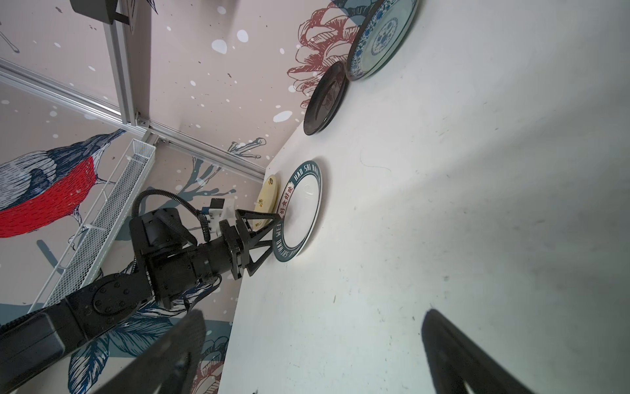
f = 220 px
Input: Which one is more distant from the lens: the spot at column 533, row 263 or the spot at column 198, row 180?
Output: The spot at column 198, row 180 is the farther one.
Input: Which one is more distant from the lens: the spot at column 468, row 33 or the spot at column 72, row 325?
Output: The spot at column 72, row 325 is the farther one.
Input: Which one is more distant from the lens: the spot at column 139, row 361 or the spot at column 286, row 345?
Output: The spot at column 286, row 345 is the farther one.
Input: What's the distance from my viewpoint to the spot at column 291, row 208? Use centimeters. A rough figure will do.
Output: Maybe 47 centimetres.
